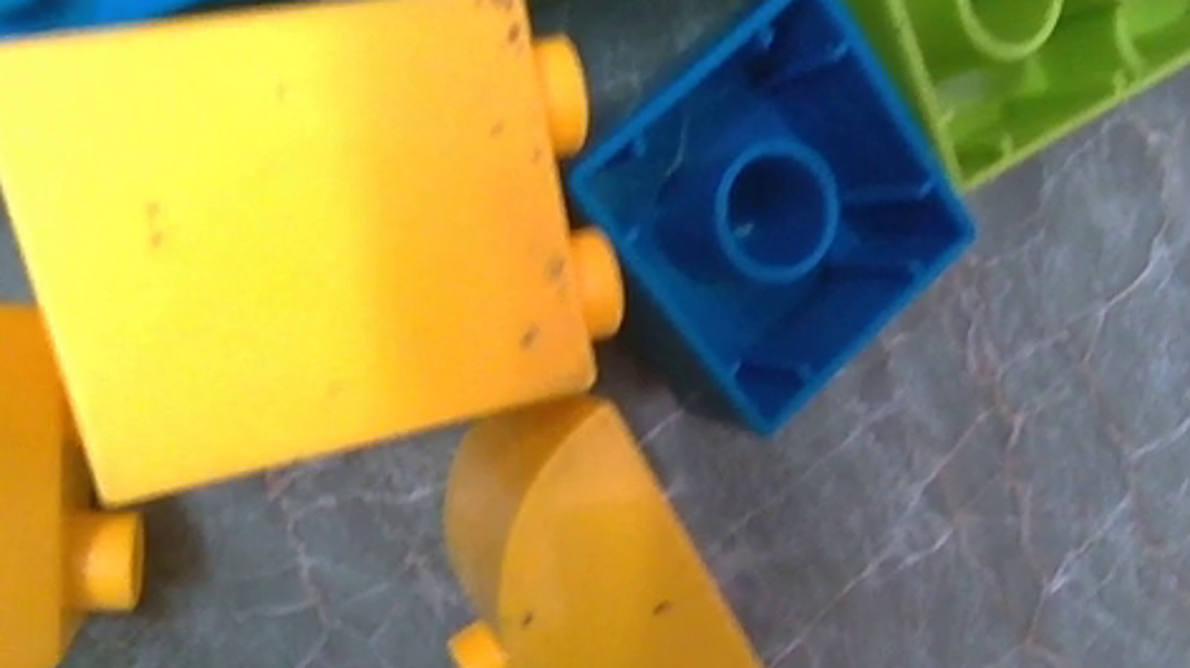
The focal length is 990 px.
### In the camera image, which way does the gripper travel when it goes straight from the orange lego seen at (293, 225) over to the blue brick seen at (775, 200): right or left?
right

### Suppose a gust pushed the orange lego seen at (293, 225) rightward in the camera's view. Would that bring it nearer to the blue brick seen at (775, 200) side to side?
yes

